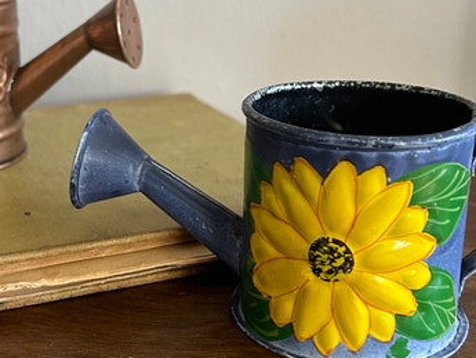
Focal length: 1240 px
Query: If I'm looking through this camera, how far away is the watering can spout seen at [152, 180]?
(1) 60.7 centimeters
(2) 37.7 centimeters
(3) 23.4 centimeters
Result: 2
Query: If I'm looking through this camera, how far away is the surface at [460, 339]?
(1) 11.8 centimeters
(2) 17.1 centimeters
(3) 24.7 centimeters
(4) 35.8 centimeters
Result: 4
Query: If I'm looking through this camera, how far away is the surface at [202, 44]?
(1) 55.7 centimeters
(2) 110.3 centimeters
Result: 1
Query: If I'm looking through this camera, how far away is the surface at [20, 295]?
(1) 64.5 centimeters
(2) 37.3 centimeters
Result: 2
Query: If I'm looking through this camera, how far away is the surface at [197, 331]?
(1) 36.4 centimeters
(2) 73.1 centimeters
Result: 1
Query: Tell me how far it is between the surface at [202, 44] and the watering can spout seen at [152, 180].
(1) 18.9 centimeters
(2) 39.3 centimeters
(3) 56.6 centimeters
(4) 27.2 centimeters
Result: 1
